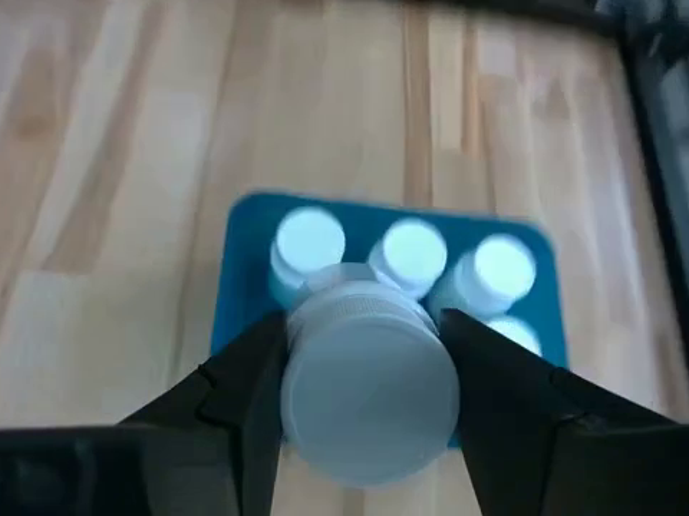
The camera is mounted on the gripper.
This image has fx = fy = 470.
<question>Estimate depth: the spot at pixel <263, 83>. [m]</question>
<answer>about 0.360 meters</answer>
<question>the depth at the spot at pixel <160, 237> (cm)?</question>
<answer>about 30.1 centimeters</answer>
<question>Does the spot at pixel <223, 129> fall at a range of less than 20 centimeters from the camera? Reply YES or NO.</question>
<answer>NO</answer>
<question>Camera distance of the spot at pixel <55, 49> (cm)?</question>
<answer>about 33.6 centimeters</answer>
